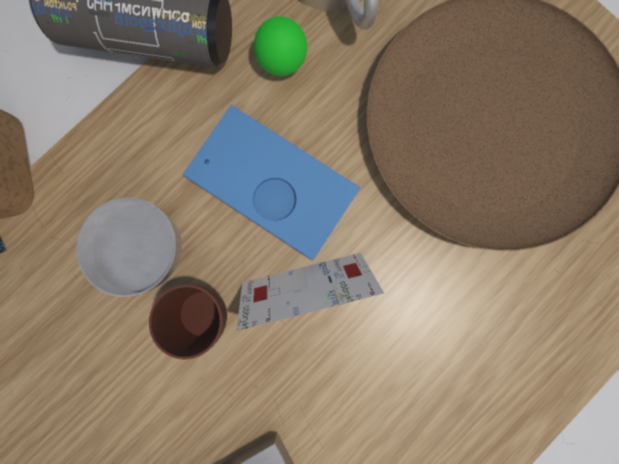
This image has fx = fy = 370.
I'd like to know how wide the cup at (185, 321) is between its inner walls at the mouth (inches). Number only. 1.8
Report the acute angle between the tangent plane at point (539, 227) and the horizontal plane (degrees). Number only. 23
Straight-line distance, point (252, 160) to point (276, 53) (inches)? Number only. 3.1
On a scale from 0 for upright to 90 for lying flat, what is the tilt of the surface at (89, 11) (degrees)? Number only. 58
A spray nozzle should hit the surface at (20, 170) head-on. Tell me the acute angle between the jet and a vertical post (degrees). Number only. 90
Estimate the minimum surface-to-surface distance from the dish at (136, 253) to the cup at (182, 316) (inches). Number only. 0.5
